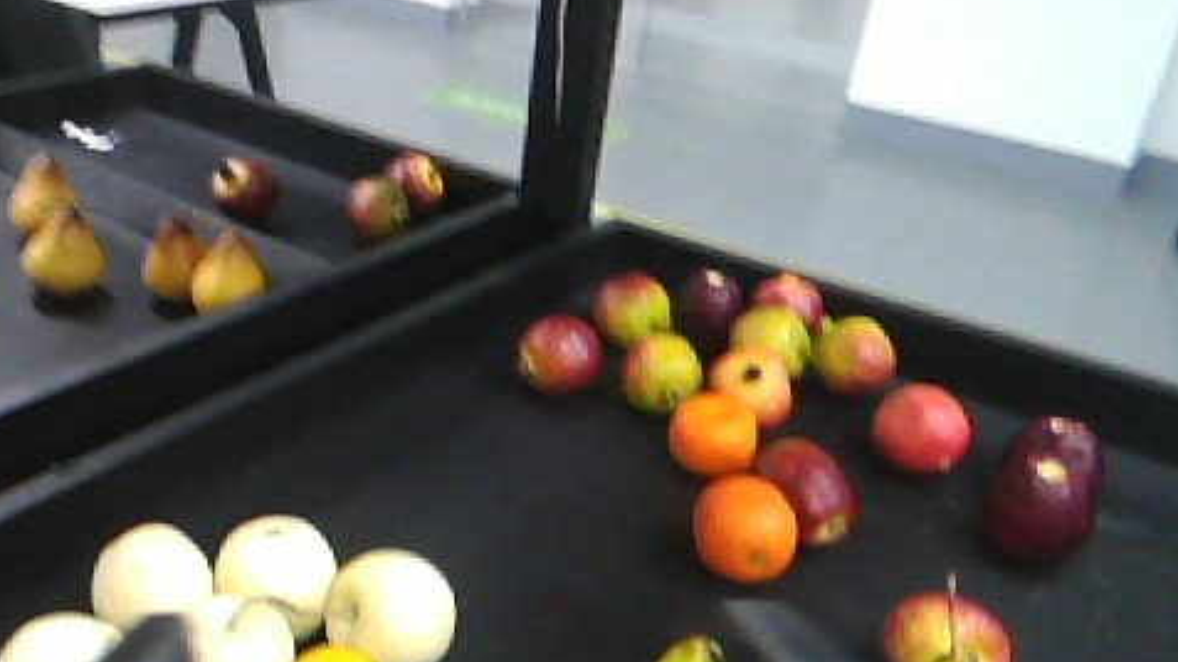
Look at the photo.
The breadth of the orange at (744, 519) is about 74 mm.
